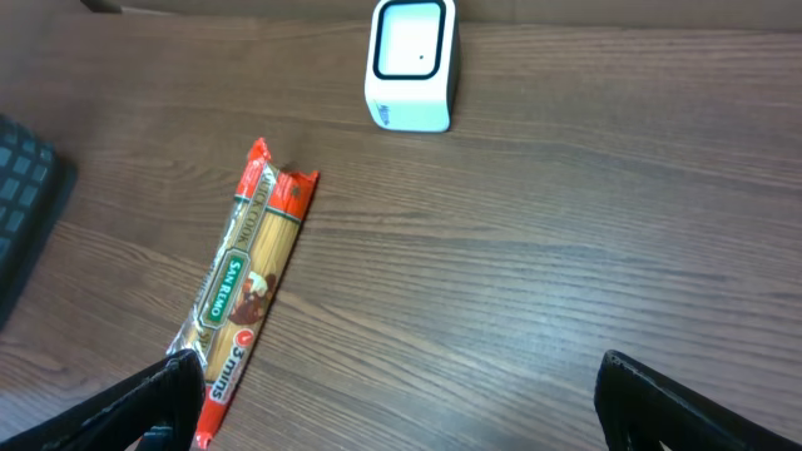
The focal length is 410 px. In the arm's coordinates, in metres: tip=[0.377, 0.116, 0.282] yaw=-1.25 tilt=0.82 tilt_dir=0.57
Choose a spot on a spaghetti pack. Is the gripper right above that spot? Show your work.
Spaghetti pack: at (221, 327)
Going straight down, the gripper lands at: (482, 376)
Gap right in the image ≈ -0.249 m
Gap up in the image ≈ 0.042 m
Image right, in the arm's axes = (cos(yaw), sin(yaw)) = (cos(-1.25), sin(-1.25)) = (0.315, -0.949)
Image up, in the arm's axes = (-sin(yaw), cos(yaw)) = (0.949, 0.315)
Move = gap right × image right + gap up × image up = -0.249 × (0.315, -0.949) + 0.042 × (0.949, 0.315) = (-0.039, 0.250) m
Goal = tip + move = (0.377, 0.116) + (-0.039, 0.250) = (0.338, 0.366) m
Distance to move = √((-0.039)² + 0.250²) = 0.253 m
Lined up (within 0.02 m)? 0.253 ≥ 0.02, so no
